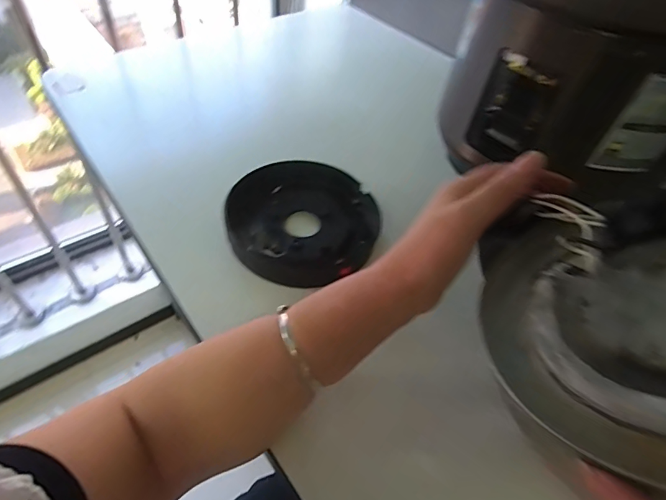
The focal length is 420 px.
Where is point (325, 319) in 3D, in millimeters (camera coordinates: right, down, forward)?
(-5, 44, 263)

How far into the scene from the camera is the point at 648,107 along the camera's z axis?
14.31 inches

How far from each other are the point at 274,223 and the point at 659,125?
35.7cm

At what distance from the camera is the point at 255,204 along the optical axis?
432mm

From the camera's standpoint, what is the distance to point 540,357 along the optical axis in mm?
214

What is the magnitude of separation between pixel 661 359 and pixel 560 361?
4.1 centimetres

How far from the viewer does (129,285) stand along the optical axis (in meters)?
1.059

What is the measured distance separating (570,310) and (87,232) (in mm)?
1133

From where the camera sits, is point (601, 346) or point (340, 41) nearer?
point (601, 346)

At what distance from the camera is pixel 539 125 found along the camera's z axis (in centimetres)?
41.3

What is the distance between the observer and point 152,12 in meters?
0.727

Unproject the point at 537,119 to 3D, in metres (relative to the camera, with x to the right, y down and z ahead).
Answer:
(0.193, -0.124, 0.414)

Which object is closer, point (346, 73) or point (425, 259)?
point (425, 259)

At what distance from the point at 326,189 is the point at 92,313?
827 millimetres

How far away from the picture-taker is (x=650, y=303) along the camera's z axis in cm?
22.8

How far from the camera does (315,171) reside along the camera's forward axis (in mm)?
476

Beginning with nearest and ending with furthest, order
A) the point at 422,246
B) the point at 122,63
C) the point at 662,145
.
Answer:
the point at 422,246, the point at 662,145, the point at 122,63

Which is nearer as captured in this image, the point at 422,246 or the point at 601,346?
the point at 601,346

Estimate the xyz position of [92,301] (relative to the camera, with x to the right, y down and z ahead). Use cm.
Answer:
(-60.9, 13.1, 101.7)

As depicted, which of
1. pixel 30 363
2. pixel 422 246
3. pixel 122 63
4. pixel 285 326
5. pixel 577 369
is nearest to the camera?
pixel 577 369

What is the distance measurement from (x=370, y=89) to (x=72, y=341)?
3.067ft

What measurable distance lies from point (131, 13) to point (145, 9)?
0.033 meters

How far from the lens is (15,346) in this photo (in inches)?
36.23
